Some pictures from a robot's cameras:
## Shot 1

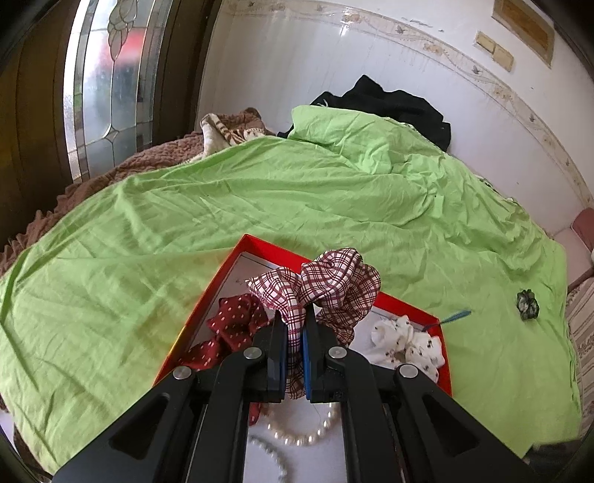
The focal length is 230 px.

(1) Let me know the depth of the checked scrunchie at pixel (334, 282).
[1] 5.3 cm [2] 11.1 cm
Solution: [2]
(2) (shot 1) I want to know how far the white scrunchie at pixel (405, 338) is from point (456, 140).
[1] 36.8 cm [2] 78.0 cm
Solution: [2]
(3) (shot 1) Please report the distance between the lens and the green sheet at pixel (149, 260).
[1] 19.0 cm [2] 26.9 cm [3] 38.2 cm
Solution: [1]
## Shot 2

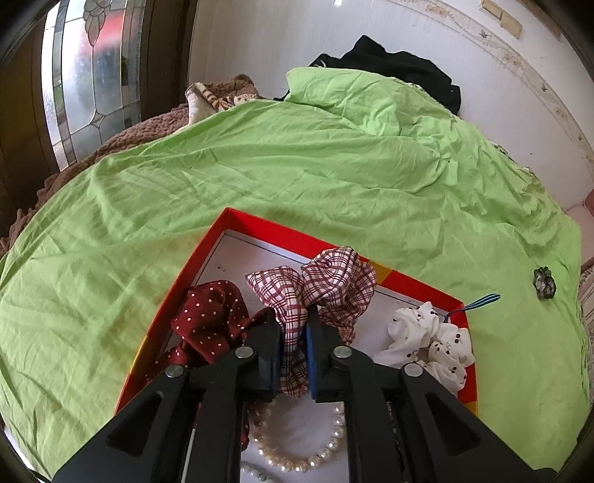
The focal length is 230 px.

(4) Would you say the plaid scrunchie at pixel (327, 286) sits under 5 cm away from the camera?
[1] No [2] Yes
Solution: [1]
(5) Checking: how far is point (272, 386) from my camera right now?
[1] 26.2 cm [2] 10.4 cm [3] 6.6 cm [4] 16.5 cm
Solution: [3]
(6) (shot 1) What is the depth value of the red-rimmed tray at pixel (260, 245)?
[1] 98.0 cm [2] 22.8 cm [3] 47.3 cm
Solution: [2]
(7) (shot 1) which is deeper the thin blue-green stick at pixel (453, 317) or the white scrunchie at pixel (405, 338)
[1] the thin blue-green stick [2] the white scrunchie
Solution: [1]
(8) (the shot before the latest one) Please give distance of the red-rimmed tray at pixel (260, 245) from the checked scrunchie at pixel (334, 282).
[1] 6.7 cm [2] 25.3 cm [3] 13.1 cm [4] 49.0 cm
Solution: [3]
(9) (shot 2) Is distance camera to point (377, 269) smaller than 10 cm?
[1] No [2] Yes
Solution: [1]
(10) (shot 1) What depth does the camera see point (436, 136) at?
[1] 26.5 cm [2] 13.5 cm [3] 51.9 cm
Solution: [3]
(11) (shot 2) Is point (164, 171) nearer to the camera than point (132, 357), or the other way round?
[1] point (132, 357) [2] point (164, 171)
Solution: [1]
